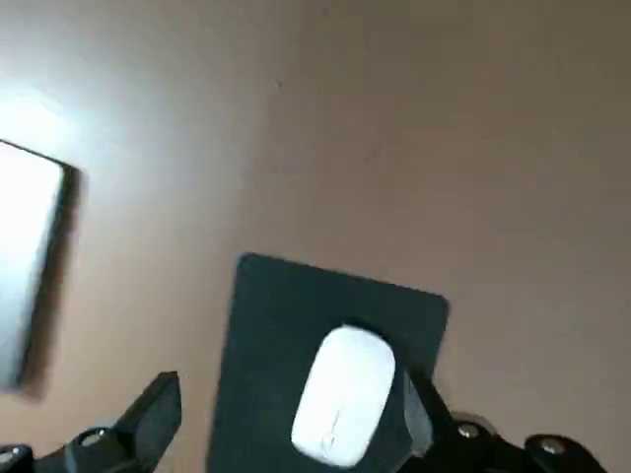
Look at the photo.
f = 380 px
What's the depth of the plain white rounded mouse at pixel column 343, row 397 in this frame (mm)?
264 mm from the camera.
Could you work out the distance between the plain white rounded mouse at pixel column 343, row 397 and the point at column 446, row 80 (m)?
0.23 m or so.
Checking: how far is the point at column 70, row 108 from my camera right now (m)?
Estimated at 0.31 m.
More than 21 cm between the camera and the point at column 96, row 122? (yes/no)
Yes
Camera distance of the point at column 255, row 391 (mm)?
Roughly 321 mm.
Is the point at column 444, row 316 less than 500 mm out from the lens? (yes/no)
Yes
